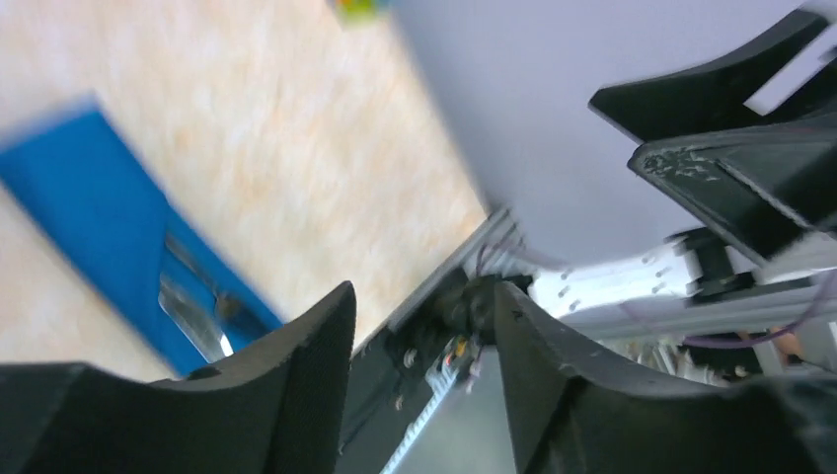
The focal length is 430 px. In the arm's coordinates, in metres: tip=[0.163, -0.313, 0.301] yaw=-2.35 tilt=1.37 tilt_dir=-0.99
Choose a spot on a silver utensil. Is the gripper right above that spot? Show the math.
Silver utensil: at (201, 331)
Going straight down, the gripper lands at: (157, 364)
Gap right in the image ≈ 0.024 m
Gap up in the image ≈ 0.028 m
Image right, in the arm's axes = (cos(yaw), sin(yaw)) = (cos(-2.35), sin(-2.35)) = (-0.703, -0.711)
Image up, in the arm's axes = (-sin(yaw), cos(yaw)) = (0.711, -0.703)
Move = gap right * image right + gap up * image up = 0.024 * (-0.703, -0.711) + 0.028 * (0.711, -0.703) = (0.003, -0.037) m
New position = tip + move = (0.163, -0.313) + (0.003, -0.037) = (0.166, -0.350) m
Length of the move = sqrt(0.003^2 + (-0.037)^2) = 0.037 m
Lined up (within 0.02 m)? 0.037 >= 0.02, so no
